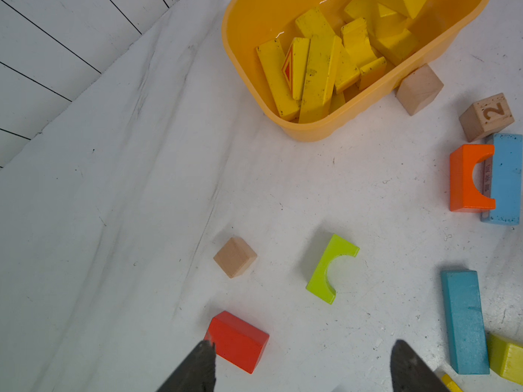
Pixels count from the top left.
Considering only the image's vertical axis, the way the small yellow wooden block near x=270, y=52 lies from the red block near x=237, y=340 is up.
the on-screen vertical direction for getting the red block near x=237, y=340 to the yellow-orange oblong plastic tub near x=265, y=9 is up
